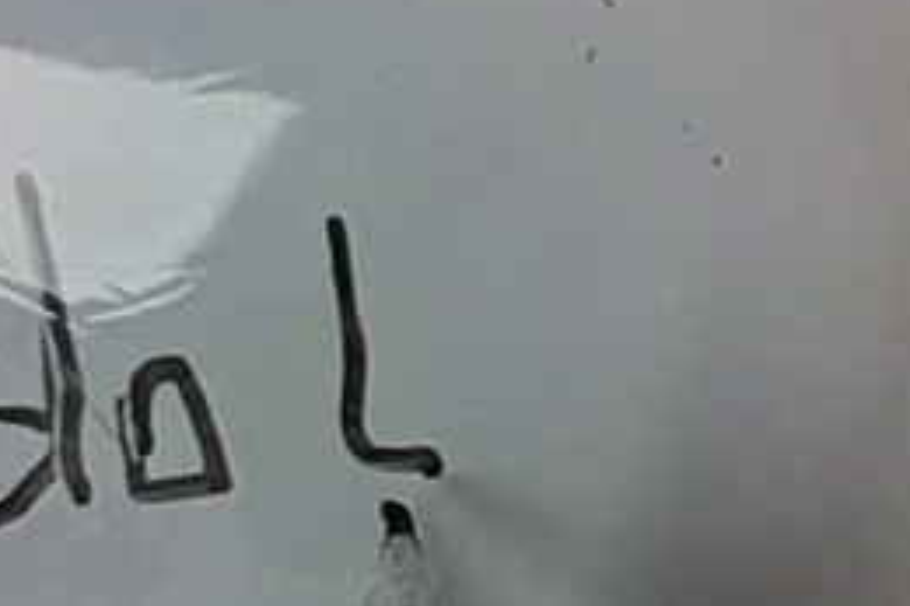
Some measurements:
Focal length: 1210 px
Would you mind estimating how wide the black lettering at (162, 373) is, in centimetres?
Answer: The black lettering at (162, 373): about 1.2 centimetres.
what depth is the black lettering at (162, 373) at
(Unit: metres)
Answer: Its depth is about 0.140 metres.
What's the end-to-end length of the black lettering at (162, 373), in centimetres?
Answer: I'd put the black lettering at (162, 373) at 1.7 centimetres.
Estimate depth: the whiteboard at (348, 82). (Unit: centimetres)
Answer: It's roughly 13.0 centimetres from the lens.
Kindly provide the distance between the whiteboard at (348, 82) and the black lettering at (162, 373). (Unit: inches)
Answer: 1.6 inches or so.
